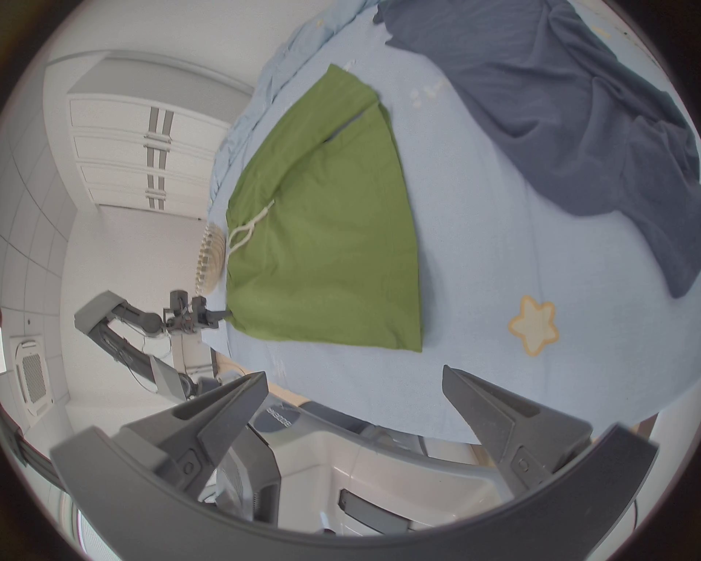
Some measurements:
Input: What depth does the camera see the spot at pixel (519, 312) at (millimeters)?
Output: about 97 mm
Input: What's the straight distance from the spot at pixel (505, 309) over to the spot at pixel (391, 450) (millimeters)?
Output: about 179 mm
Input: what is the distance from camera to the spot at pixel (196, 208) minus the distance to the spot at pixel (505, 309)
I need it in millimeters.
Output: about 1710 mm
